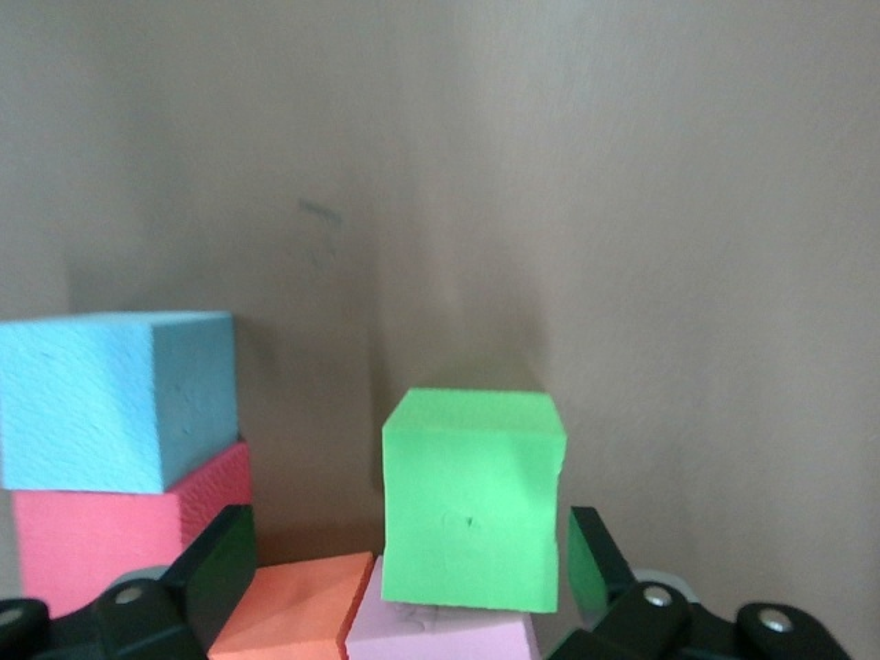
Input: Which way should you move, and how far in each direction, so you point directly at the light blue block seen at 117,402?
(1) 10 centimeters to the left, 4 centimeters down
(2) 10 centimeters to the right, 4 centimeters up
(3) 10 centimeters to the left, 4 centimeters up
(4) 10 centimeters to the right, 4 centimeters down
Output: (3) 10 centimeters to the left, 4 centimeters up
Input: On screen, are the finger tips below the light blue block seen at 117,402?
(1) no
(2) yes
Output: (2) yes
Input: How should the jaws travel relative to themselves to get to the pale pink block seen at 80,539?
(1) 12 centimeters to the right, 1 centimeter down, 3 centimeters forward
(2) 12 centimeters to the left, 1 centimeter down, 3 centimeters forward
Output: (2) 12 centimeters to the left, 1 centimeter down, 3 centimeters forward
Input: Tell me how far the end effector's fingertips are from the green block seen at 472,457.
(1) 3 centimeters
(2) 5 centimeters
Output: (1) 3 centimeters
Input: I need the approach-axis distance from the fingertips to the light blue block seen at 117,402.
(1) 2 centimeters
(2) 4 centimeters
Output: (1) 2 centimeters
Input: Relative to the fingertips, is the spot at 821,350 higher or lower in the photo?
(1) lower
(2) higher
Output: (2) higher
